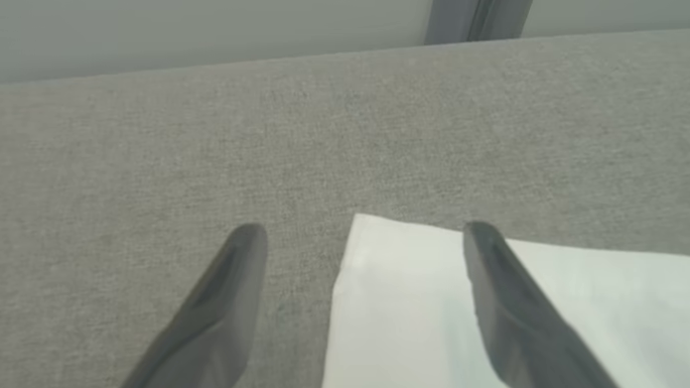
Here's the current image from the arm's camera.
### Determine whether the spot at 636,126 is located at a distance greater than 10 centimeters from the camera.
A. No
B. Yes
B.

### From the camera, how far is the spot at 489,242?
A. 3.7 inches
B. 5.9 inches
A.

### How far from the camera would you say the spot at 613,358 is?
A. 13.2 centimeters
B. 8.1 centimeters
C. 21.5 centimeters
A.

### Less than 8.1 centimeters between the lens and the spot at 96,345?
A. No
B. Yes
A.

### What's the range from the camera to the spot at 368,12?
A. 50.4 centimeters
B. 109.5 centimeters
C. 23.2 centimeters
A.

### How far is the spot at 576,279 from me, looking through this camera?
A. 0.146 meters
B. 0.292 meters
A.

